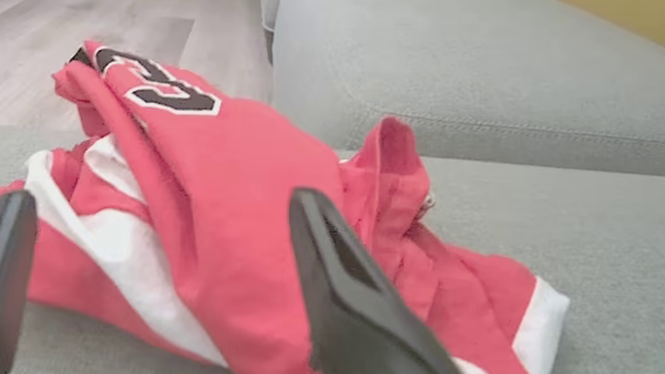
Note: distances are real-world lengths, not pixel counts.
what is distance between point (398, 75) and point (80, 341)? about 578 mm
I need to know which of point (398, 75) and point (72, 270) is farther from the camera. point (398, 75)
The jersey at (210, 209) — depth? about 218 mm
